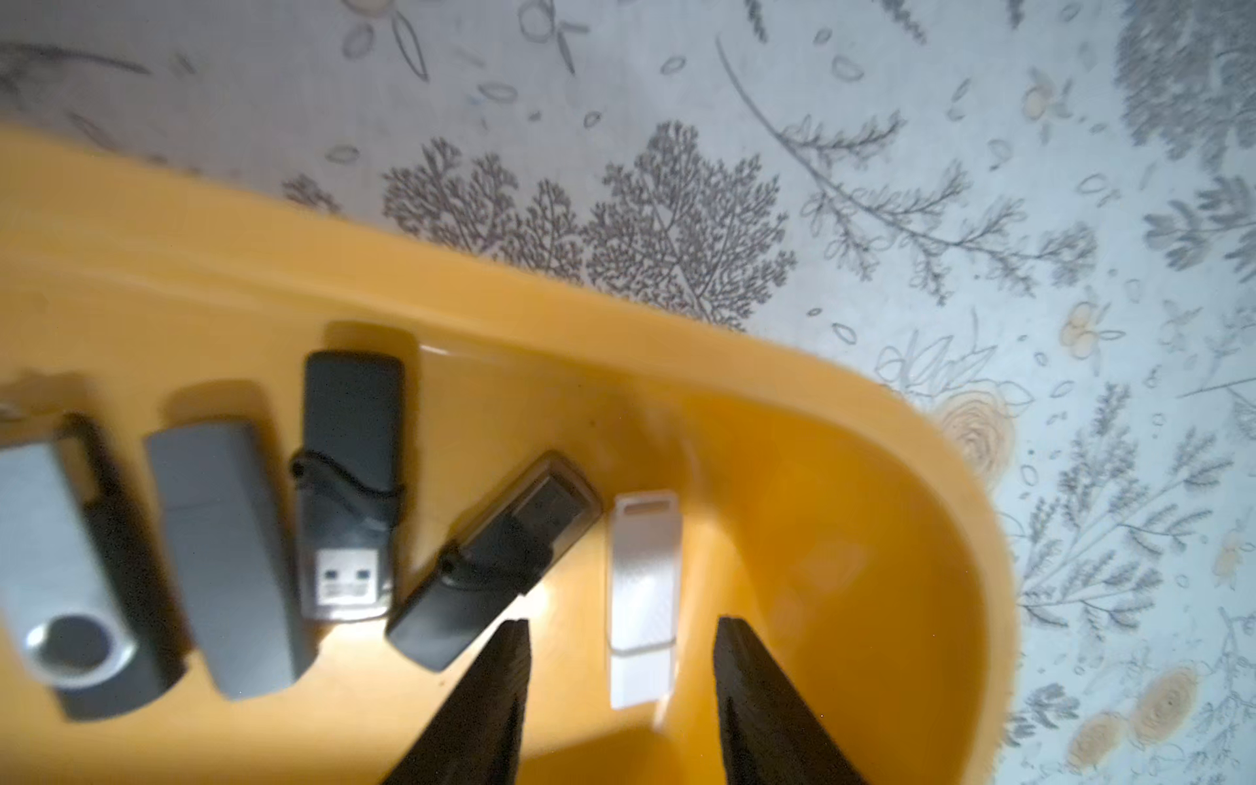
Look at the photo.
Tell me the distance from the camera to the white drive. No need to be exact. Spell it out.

One hundred ten millimetres.

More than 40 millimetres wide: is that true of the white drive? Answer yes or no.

No.

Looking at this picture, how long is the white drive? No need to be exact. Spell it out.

Fifty-five millimetres.

